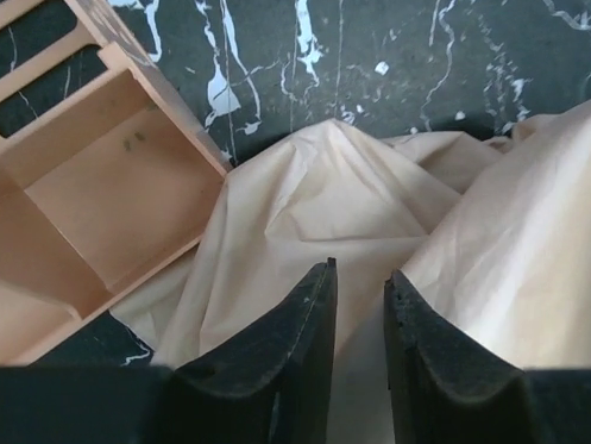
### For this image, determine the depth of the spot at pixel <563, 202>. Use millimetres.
147 millimetres.

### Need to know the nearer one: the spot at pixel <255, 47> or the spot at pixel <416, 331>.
The spot at pixel <416, 331>.

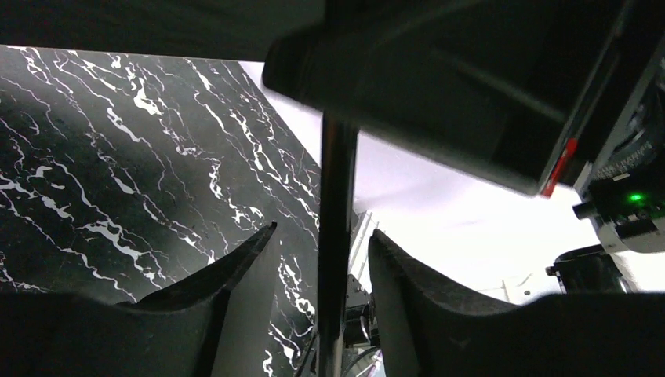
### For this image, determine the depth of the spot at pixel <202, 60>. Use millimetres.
574 millimetres.

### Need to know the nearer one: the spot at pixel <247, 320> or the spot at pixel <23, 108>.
The spot at pixel <247, 320>.

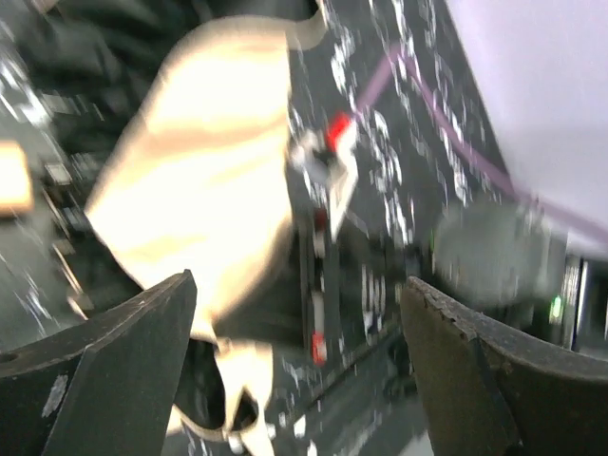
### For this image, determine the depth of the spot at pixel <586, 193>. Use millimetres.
587 millimetres.

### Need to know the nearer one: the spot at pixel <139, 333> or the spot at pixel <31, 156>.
The spot at pixel <139, 333>.

